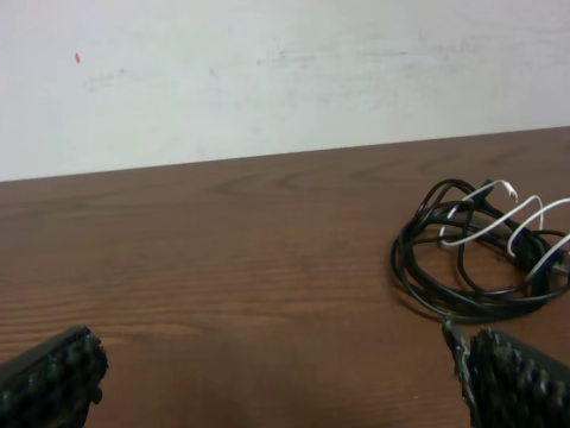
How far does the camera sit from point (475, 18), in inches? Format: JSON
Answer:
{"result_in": 21.7}
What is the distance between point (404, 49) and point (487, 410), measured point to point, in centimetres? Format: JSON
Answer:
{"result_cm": 56.9}
